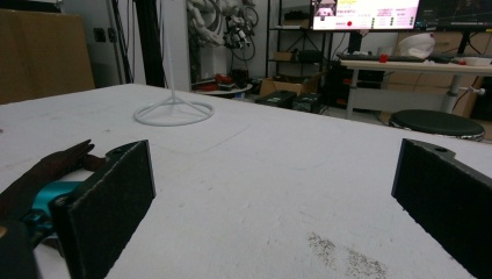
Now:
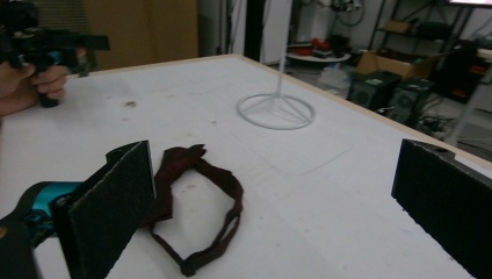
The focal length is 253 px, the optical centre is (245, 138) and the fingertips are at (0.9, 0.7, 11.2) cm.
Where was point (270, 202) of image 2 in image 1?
[171, 177]
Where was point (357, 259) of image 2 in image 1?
[260, 197]
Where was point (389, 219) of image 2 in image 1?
[285, 165]
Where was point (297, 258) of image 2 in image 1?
[202, 211]
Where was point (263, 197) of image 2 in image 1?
[164, 174]
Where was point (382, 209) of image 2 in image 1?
[278, 160]
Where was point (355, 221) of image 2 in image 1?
[256, 172]
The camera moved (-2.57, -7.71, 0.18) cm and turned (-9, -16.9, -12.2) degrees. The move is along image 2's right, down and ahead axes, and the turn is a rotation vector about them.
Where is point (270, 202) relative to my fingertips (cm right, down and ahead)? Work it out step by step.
In image 1: (171, 177)
Lens distortion: small
With the camera's turn undone = (171, 177) rotated by (9, 16.9, 12.2) degrees = (245, 128)
Shift in y = 128 − 202 = -74 px
Pixels from centre = 128 − 138 = -10 px
Depth = (focal length × move down − pixels from centre × move ahead) ÷ shift = (253 × (-7.71) − (-10) × 0.18) ÷ (-74) = (-1950.63 − (-1.8)) ÷ (-74) = -1948.83 ÷ (-74) = 26.3 cm
Right of the camera = (x − centre x) × depth ÷ focal length = (270 − 245) × 26.3 ÷ 253 = 2.6 cm
Down from the camera = (y − centre y) × depth ÷ focal length = (202 − 138) × 26.3 ÷ 253 = 6.7 cm
From the fingertips = (right, down, depth) − fingertips = (2.6, 6.7, 26.3) − (0.9, 0.7, 11.2) = (1.7, 6.0, 15.1) cm
Would closing now pinch that exact spot? no
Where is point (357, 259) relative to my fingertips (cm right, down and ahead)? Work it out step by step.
In image 1: (260, 197)
Lens distortion: small
With the camera's turn undone = (260, 197) rotated by (9, 16.9, 12.2) degrees = (327, 168)
Shift in y = 168 − 259 = -91 px
Pixels from centre = 168 − 138 = 30 px
Depth = (focal length × move down − pixels from centre × move ahead) ÷ shift = (253 × (-7.71) − 30 × 0.18) ÷ (-91) = (-1950.63 − 5.4) ÷ (-91) = -1956.03 ÷ (-91) = 21.5 cm
Right of the camera = (x − centre x) × depth ÷ focal length = (357 − 245) × 21.5 ÷ 253 = 9.5 cm
Down from the camera = (y − centre y) × depth ÷ focal length = (259 − 138) × 21.5 ÷ 253 = 10.3 cm
From the fingertips = (right, down, depth) − fingertips = (9.5, 10.3, 21.5) − (0.9, 0.7, 11.2) = (8.6, 9.6, 10.3) cm
Would closing now pinch that exact spot? no
